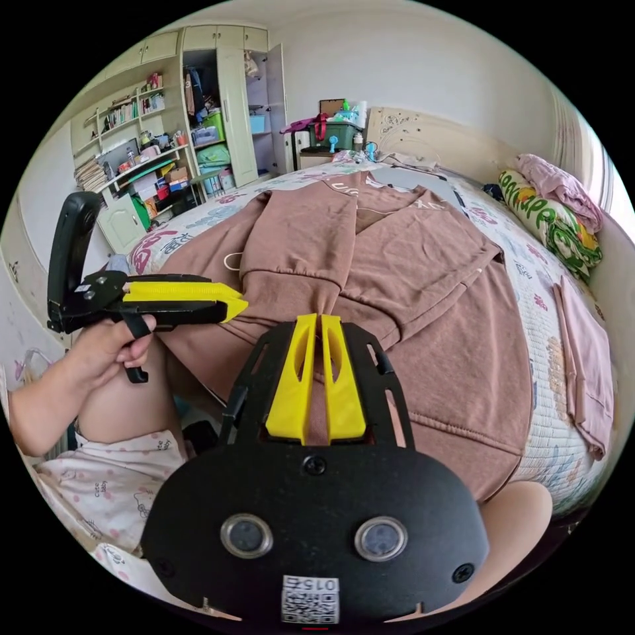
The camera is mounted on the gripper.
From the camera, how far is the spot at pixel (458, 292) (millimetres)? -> Approximately 199 mm
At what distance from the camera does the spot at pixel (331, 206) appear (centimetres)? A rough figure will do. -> Approximately 38 cm
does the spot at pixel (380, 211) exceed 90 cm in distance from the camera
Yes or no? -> No
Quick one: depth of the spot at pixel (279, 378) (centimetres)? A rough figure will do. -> Approximately 8 cm
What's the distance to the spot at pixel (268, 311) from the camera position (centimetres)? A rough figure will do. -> Approximately 20 cm
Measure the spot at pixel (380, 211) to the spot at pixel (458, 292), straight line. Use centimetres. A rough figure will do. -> Approximately 28 cm
